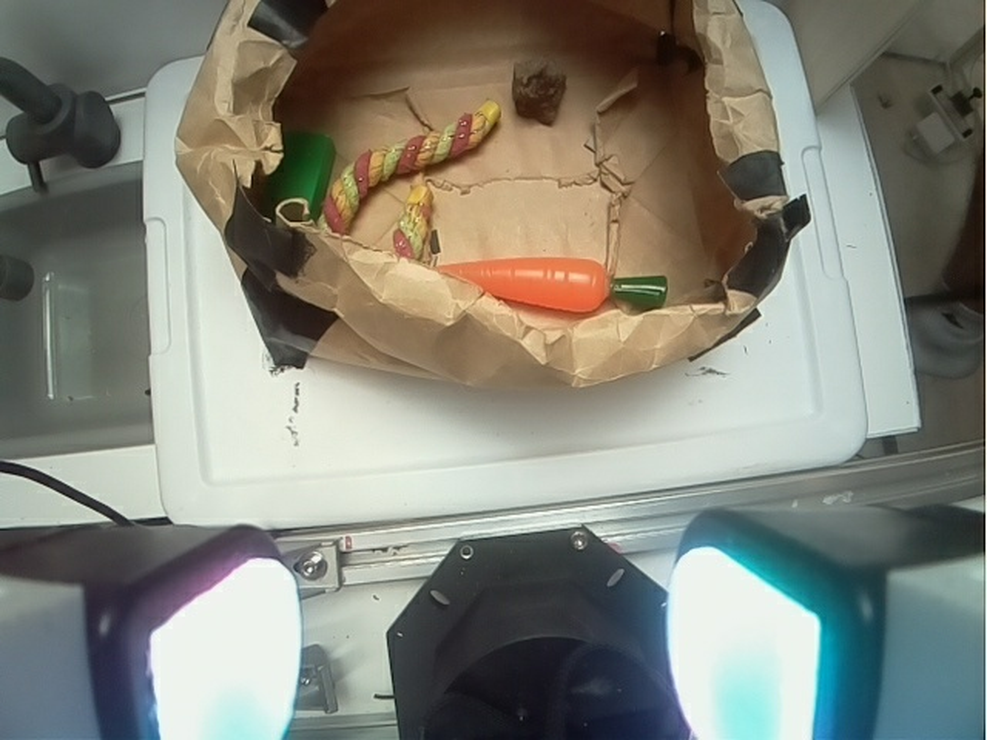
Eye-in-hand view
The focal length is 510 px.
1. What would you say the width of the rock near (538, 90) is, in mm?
30
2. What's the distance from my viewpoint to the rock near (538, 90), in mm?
290
